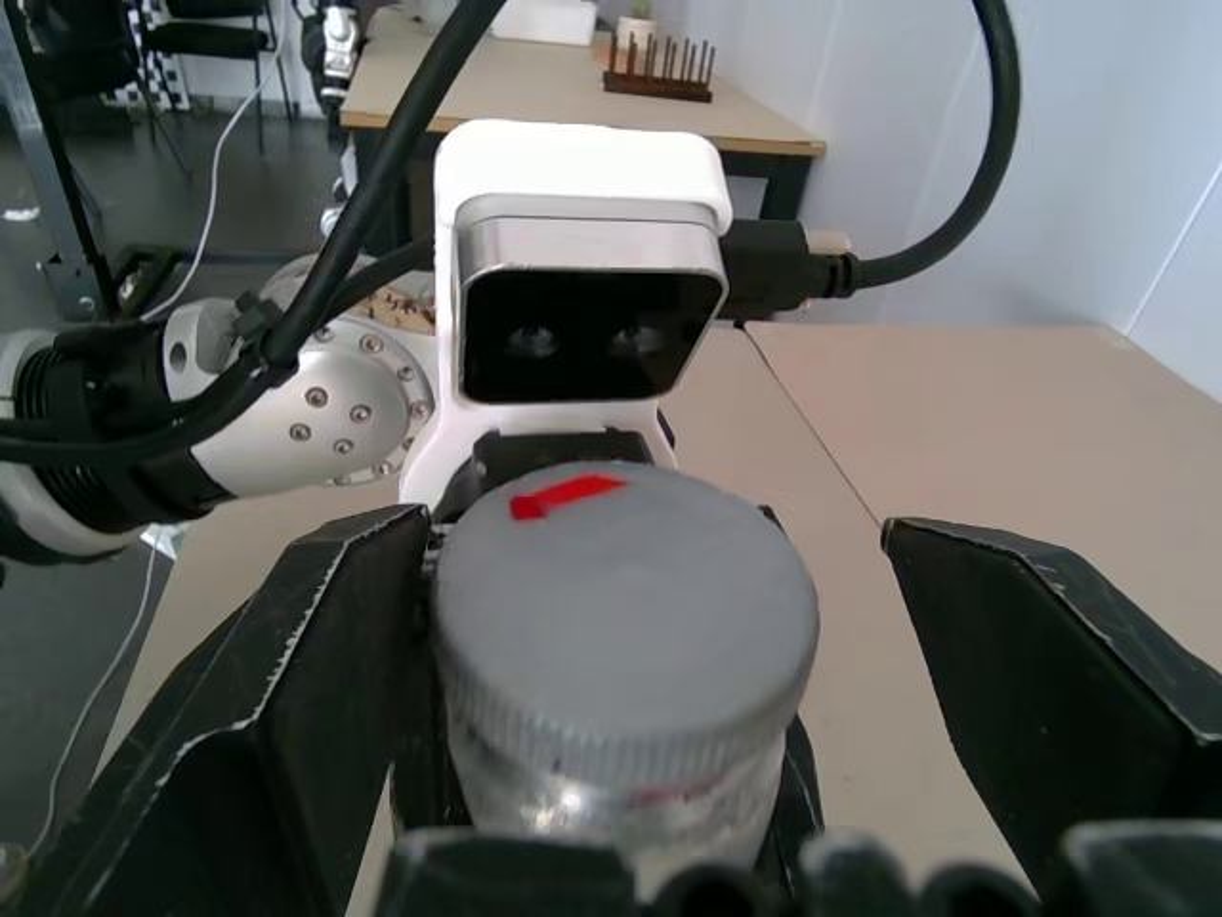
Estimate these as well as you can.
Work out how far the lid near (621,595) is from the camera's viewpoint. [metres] Roughly 0.086 metres.
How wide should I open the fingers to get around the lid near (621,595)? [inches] Approximately 1.7 inches.
